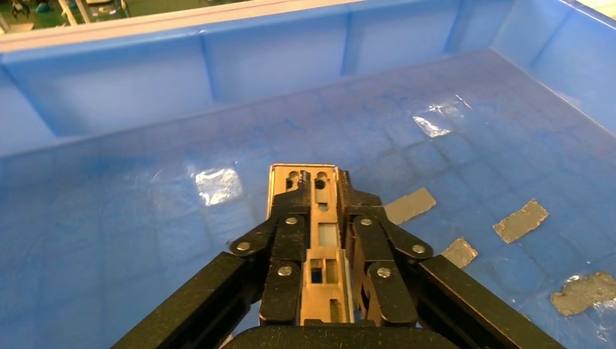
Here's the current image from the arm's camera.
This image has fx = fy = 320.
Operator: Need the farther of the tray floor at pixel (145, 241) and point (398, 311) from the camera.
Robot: The tray floor at pixel (145, 241)
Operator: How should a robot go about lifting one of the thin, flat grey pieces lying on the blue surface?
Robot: grip or pry up its edge
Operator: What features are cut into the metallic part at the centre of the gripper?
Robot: holes and slots
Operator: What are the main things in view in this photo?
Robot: gripper, blue plastic-like container, grey tape-like patches
